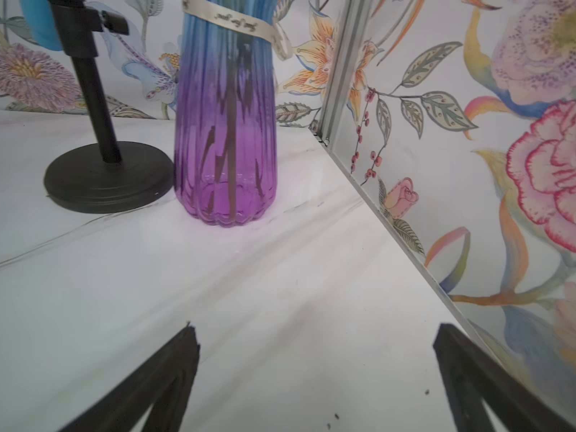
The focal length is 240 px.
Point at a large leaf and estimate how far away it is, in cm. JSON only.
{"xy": [424, 63], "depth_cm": 33.3}
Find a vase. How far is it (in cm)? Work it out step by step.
Pixel: (225, 155)
Edge pixels: (176, 120), (275, 120)
Size in the image = 275 - 176 = 99 px
Real size ≈ 8.5 cm
Distance from the camera = focal length · real size / size in the image = 240 · 8.5 / 99 = 20.6 cm
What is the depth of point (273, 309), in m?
0.200
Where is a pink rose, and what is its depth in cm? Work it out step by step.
Pixel: (403, 197)
Edge pixels: (388, 211), (412, 187)
Size in the image = √((412 - 388)² + (211 - 187)²) = 34 px
Real size ≈ 5.5 cm
Distance from the camera = focal length · real size / size in the image = 240 · 5.5 / 34 = 38.8 cm
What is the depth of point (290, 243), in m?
0.259
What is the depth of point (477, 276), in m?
0.287
